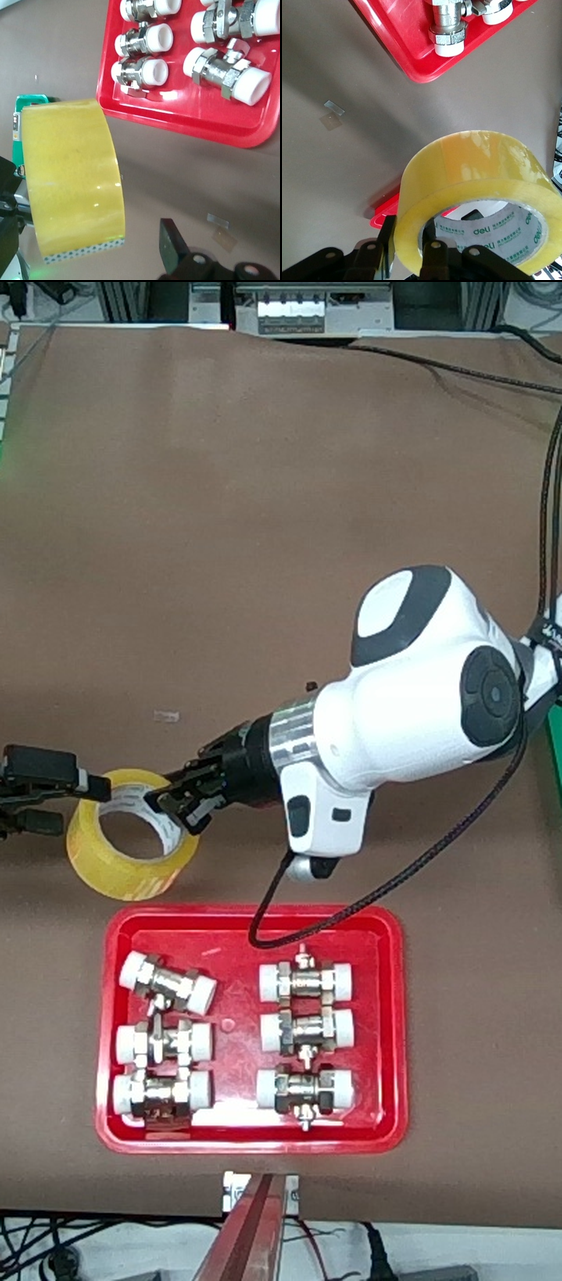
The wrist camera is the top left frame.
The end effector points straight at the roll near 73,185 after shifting 1.3 centimeters to the left and 2.5 centimeters up.
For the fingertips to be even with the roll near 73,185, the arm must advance 0.7 centimeters.
